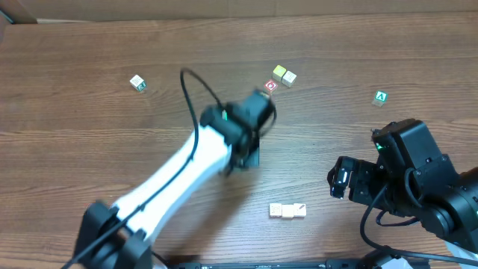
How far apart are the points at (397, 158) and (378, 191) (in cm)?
8.9
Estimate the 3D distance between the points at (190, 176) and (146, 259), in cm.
11.9
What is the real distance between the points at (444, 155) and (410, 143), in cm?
4.6
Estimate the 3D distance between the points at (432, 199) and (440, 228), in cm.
3.2
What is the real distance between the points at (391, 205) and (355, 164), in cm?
8.5
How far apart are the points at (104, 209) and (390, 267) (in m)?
0.539
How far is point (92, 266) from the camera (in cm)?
44.6
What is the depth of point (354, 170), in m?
0.532
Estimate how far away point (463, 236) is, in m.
0.351
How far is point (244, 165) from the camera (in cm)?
69.6
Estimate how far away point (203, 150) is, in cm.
49.4
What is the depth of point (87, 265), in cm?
45.0
